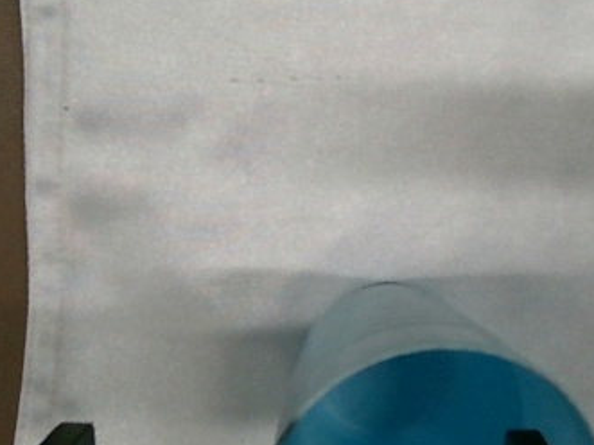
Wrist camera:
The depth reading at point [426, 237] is two hundred twenty-two millimetres.
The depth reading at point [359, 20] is two hundred ten millimetres.
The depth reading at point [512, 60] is two hundred thirteen millimetres.
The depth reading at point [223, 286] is two hundred twenty-four millimetres.
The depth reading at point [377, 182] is two hundred nineteen millimetres.
